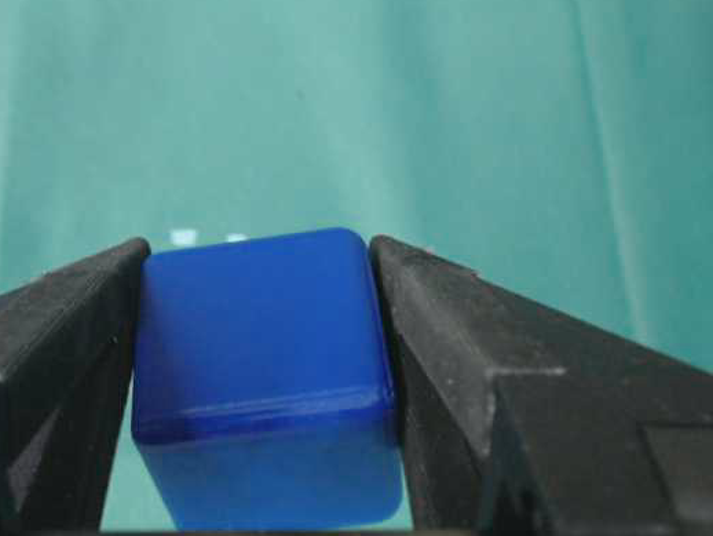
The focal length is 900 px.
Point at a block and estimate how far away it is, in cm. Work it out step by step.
Location: (260, 364)
Opposite edges: (132, 402), (390, 372)
Apparent span = √((390 - 132)² + (402 - 372)²) = 260 px
True span ≈ 3.8 cm
Depth = focal length · true span / apparent span = 900 · 3.8 / 260 = 13.2 cm
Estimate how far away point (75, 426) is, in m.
0.123
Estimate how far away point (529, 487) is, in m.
0.080
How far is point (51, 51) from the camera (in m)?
0.366
